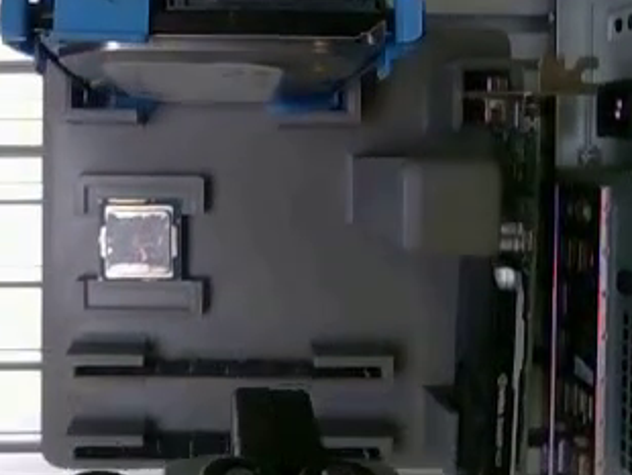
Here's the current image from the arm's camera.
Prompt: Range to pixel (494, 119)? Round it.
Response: 33 centimetres

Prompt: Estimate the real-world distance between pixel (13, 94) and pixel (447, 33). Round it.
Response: 20 centimetres

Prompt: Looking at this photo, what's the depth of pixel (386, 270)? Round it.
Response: 38 centimetres

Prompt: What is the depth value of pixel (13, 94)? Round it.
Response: 36 centimetres

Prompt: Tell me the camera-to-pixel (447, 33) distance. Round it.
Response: 38 centimetres

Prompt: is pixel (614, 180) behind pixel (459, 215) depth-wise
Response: Yes

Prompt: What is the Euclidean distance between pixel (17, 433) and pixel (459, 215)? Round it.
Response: 25 centimetres

